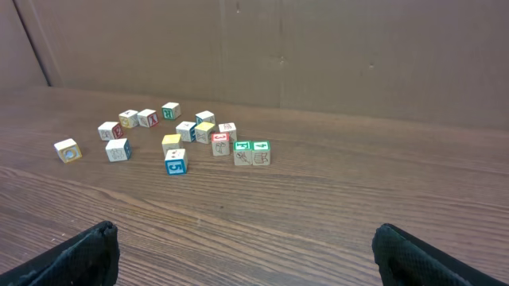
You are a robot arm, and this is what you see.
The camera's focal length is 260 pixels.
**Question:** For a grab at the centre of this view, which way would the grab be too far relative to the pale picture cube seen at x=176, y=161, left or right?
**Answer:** right

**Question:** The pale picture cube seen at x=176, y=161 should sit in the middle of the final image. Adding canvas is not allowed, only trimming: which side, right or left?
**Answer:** right

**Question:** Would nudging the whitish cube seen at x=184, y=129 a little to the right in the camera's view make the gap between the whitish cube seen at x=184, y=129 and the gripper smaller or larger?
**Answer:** smaller

